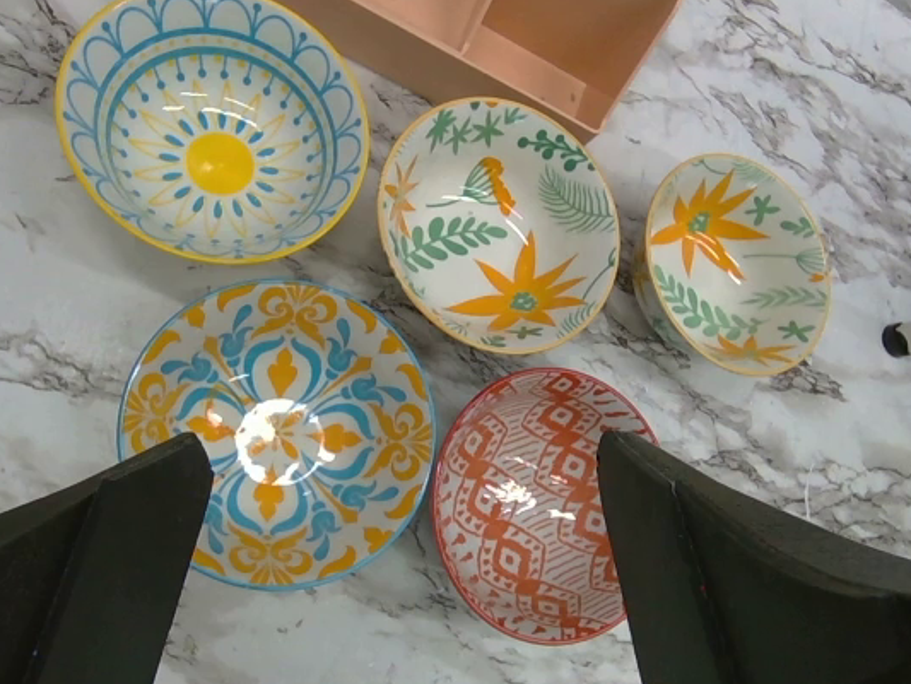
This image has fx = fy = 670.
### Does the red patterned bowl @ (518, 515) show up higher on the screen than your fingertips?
No

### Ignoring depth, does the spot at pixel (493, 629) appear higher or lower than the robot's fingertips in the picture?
Lower

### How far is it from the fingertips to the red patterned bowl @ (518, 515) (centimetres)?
Around 19.9 cm

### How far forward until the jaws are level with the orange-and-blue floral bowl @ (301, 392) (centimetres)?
Around 10.6 cm

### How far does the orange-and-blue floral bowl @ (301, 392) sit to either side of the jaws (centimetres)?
5.3 cm left

